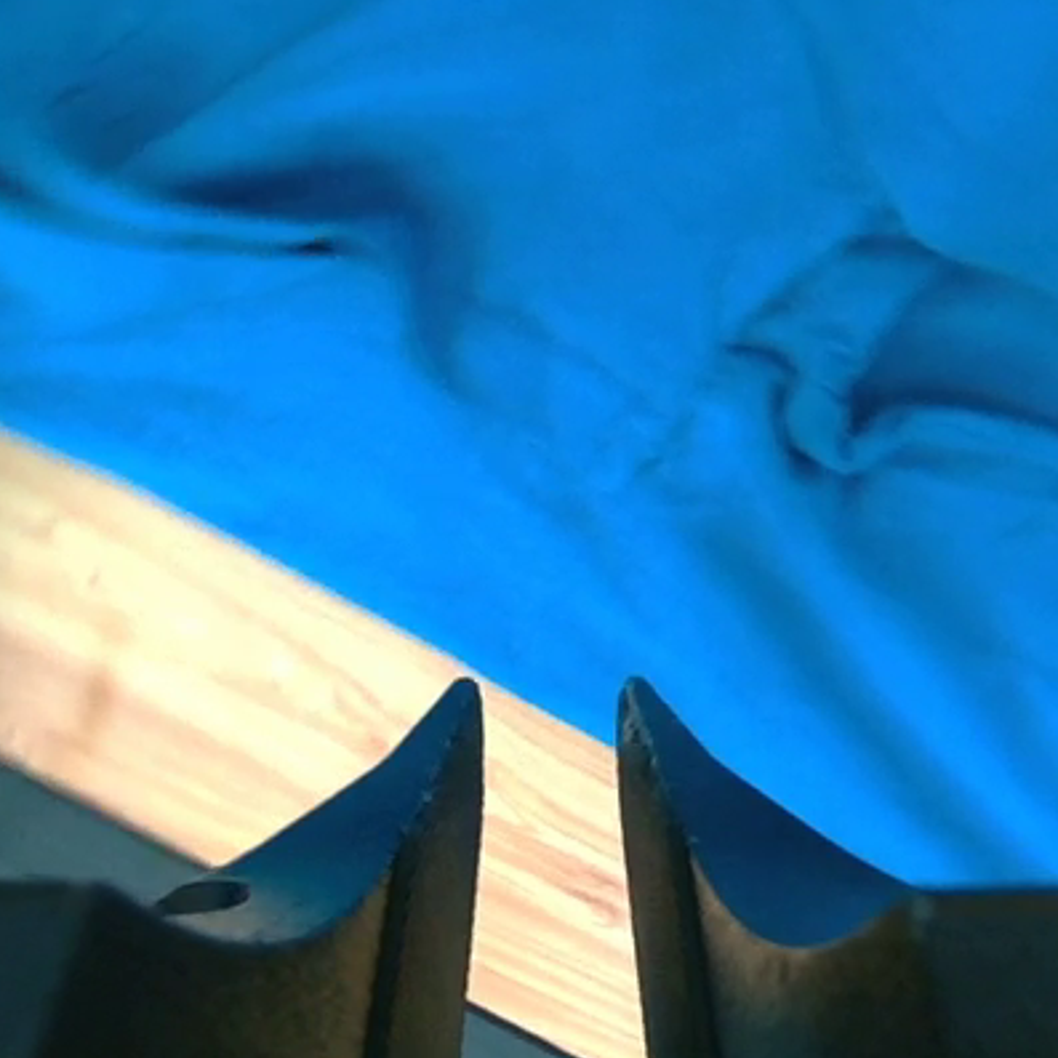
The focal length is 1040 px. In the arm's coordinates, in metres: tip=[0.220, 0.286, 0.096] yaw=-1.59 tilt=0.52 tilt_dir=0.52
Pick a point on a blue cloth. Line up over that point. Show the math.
Blue cloth: at (880, 342)
Going straight down, the gripper lands at: (653, 529)
Gap right in the picture ≈ 0.040 m
Gap up in the picture ≈ 0.042 m
Picture right, in the arm's axes = (cos(yaw), sin(yaw)) = (cos(-1.59), sin(-1.59)) = (-0.019, -1.000)
Picture up, in the arm's axes = (-sin(yaw), cos(yaw)) = (1.000, -0.019)
Move = gap right · picture right + gap up · picture up = 0.040 · (-0.019, -1.000) + 0.042 · (1.000, -0.019) = (0.041, -0.041) m
Target = tip + move = (0.220, 0.286) + (0.041, -0.041) = (0.261, 0.245) m
Length of the move = √(0.041² + (-0.041)²) = 0.058 m
Lined up already (within 0.02 m)? 0.058 ≥ 0.02, so no
